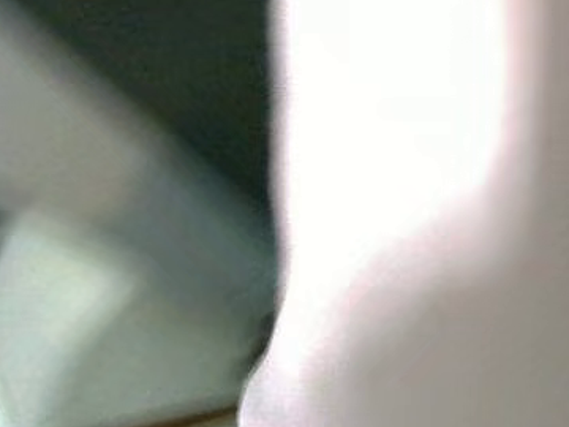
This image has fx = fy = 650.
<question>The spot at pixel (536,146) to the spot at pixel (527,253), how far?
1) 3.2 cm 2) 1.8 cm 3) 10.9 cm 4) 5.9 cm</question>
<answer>2)</answer>
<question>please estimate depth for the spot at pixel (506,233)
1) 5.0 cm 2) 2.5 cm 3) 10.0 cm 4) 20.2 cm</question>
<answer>3)</answer>
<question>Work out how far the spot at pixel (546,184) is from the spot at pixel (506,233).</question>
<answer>1.0 cm</answer>
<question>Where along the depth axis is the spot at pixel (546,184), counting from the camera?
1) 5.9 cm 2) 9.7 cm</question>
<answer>2)</answer>
